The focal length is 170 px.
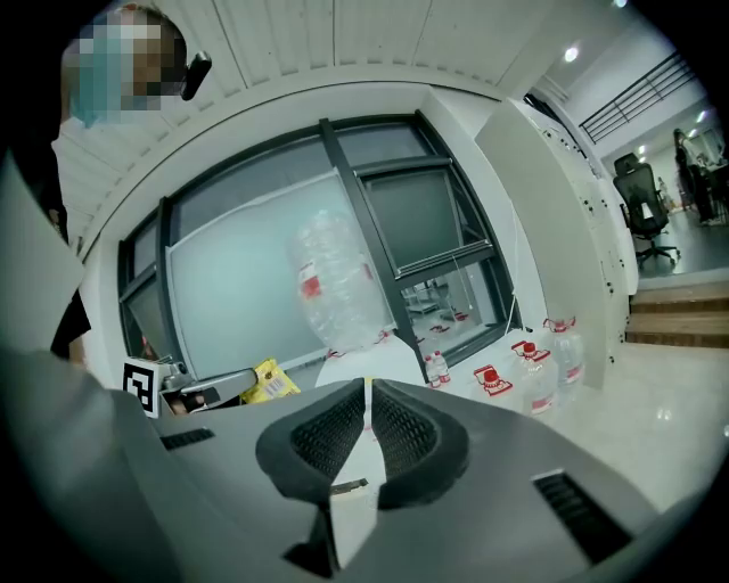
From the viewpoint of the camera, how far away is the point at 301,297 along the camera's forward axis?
0.527 metres

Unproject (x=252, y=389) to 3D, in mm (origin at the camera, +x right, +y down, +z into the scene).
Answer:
(-169, 145, 202)

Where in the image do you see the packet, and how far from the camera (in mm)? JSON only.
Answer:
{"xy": [268, 383], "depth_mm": 217}

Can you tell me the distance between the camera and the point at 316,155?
1.243 m

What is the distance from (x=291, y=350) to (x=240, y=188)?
140.8 centimetres

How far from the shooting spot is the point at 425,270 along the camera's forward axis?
1.125 meters

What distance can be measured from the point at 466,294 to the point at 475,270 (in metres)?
0.247

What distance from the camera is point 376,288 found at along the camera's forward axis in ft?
1.878

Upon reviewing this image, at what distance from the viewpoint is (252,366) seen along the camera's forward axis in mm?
1053

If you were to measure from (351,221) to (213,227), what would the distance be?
132.1 centimetres

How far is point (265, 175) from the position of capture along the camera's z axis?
1175 mm

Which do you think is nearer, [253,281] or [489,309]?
[253,281]

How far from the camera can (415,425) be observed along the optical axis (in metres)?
0.062

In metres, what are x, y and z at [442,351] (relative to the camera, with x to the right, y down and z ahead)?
(0.622, 0.507, 1.332)

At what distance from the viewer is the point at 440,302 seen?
1.712 metres

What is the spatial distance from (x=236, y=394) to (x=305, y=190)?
137.6cm

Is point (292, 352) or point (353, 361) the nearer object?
point (353, 361)

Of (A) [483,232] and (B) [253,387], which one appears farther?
(A) [483,232]
